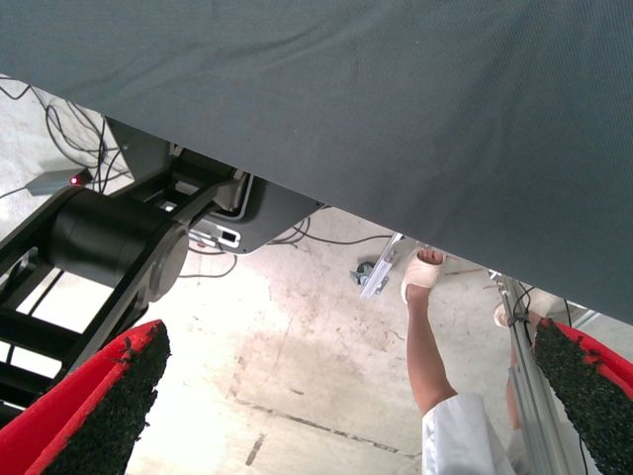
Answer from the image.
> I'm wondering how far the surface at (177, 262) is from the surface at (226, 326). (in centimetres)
~99.0 cm
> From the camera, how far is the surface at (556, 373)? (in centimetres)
~8.9 cm
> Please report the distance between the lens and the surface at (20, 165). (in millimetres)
~1167 mm
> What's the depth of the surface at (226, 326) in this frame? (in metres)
~1.520 m
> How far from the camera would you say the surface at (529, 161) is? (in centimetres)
~20.8 cm
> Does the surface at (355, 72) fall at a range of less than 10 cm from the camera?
No
